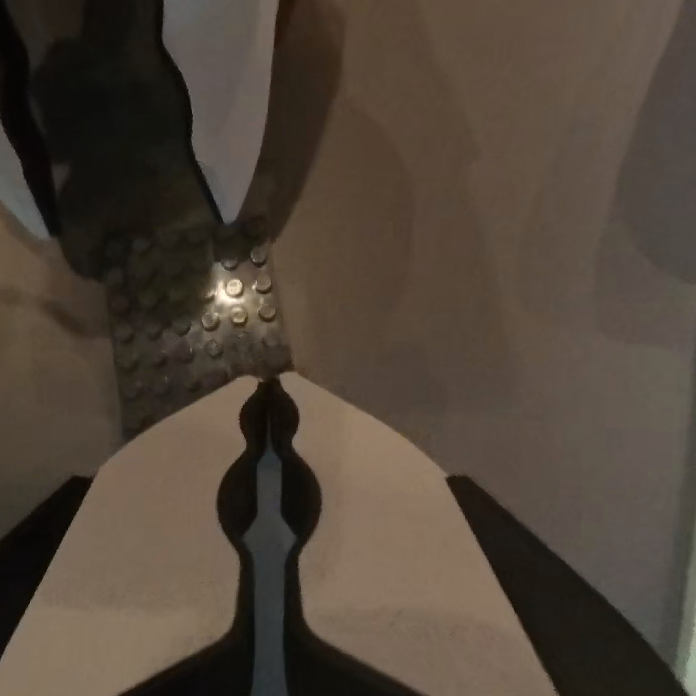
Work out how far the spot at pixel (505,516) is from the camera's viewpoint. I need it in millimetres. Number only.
90
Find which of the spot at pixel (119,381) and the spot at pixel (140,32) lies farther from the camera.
spot at pixel (140,32)
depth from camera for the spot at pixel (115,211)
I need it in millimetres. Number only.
174
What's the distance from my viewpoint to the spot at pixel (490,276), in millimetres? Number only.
183
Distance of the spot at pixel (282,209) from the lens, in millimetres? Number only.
180
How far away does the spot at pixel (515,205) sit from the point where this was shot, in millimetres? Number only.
189
